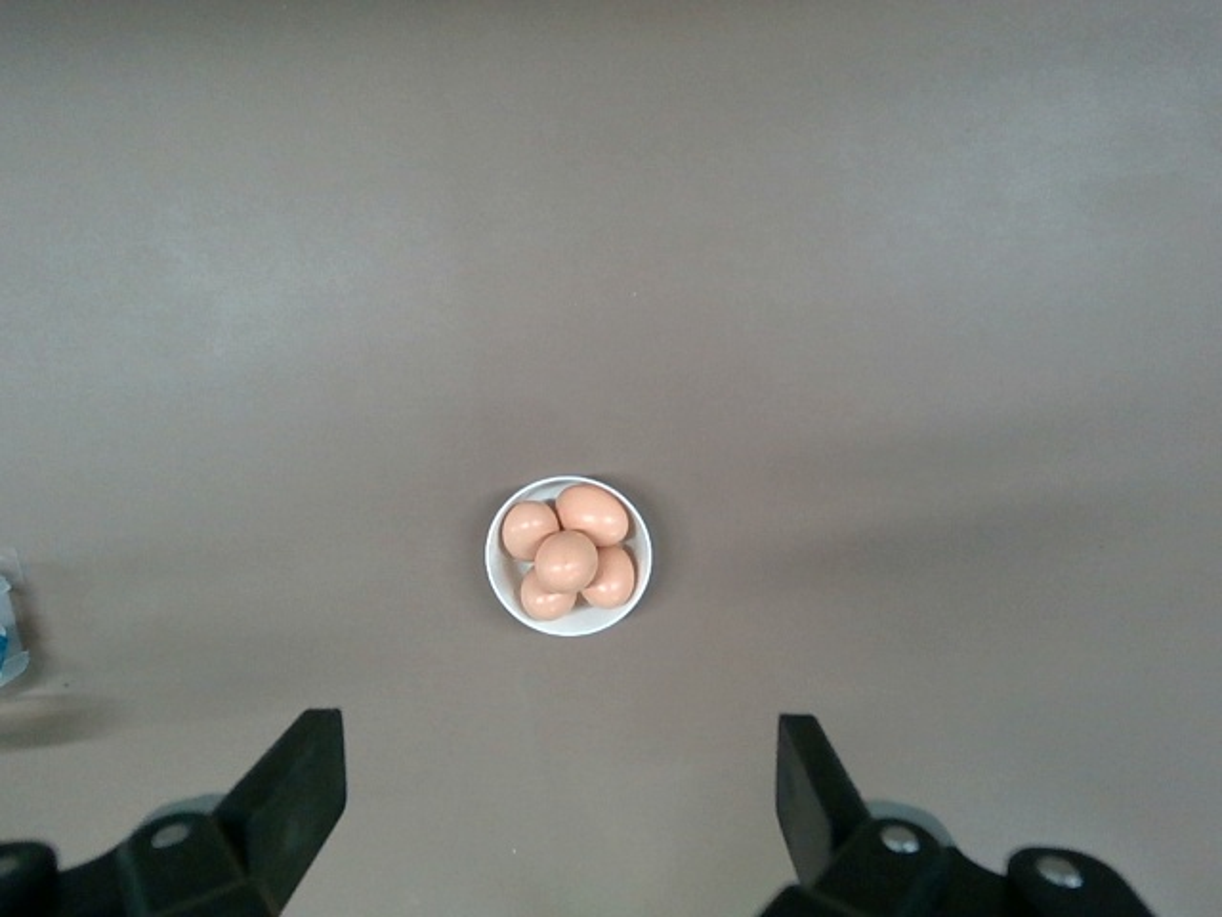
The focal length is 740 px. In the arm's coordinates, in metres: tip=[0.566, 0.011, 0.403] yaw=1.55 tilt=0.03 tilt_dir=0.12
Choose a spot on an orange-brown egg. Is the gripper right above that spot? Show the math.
Orange-brown egg: pixel (613, 583)
Where the gripper would land: (594, 461)
Error right in the picture ≈ 0.014 m
Error up in the picture ≈ -0.078 m
Picture right, in the arm's axes = (cos(yaw), sin(yaw)) = (cos(1.55), sin(1.55)) = (0.021, 1.000)
Picture up, in the arm's axes = (-sin(yaw), cos(yaw)) = (-1.000, 0.021)
Move = error right * picture right + error up * picture up = 0.014 * (0.021, 1.000) + (-0.078) * (-1.000, 0.021) = (0.078, 0.012) m
Goal = tip + move = (0.566, 0.011) + (0.078, 0.012) = (0.644, 0.023) m
Length of the move = sqrt(0.078^2 + 0.012^2) = 0.079 m
Lined up (within 0.02 m)? 0.079 >= 0.02, so no
